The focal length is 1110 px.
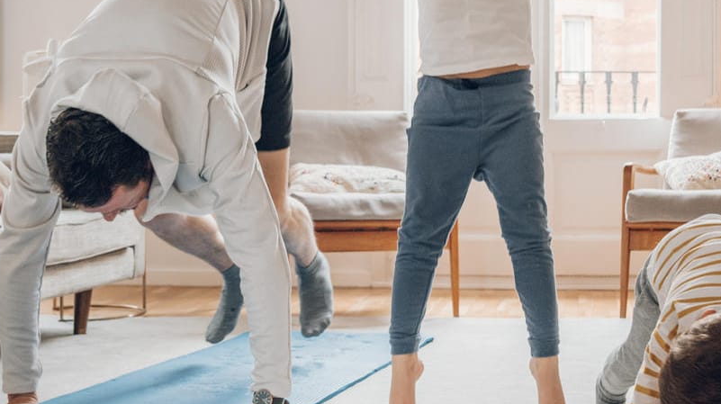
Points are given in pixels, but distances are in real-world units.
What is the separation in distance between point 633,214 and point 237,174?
7.86 ft

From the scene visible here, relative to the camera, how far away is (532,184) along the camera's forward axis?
193 centimetres

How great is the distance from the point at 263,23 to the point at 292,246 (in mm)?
603

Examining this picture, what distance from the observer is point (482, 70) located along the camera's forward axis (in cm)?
191

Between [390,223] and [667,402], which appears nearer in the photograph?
[667,402]

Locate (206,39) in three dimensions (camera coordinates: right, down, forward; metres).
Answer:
(-0.27, -0.28, 1.91)

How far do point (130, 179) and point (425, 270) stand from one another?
1.91ft

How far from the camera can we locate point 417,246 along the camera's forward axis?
6.48 ft

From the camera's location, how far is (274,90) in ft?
7.76

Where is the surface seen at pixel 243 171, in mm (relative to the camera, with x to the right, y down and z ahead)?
(-191, -51, 1817)

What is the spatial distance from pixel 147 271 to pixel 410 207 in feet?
11.3

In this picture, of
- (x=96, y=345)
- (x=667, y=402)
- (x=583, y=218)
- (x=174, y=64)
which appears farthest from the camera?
(x=583, y=218)

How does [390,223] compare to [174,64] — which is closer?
[174,64]

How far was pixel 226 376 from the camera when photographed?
2.65 m

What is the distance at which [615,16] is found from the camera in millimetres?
5132

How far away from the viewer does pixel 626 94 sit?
516 cm

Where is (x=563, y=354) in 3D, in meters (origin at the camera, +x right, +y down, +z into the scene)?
(0.58, 0.43, 3.20)

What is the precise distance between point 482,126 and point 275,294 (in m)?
0.45

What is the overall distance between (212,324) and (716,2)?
9.91 ft

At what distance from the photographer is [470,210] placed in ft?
16.7

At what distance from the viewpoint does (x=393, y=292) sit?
6.31 feet

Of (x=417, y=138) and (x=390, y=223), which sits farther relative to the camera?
(x=390, y=223)

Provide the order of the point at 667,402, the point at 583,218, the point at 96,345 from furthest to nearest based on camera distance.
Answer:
1. the point at 583,218
2. the point at 96,345
3. the point at 667,402
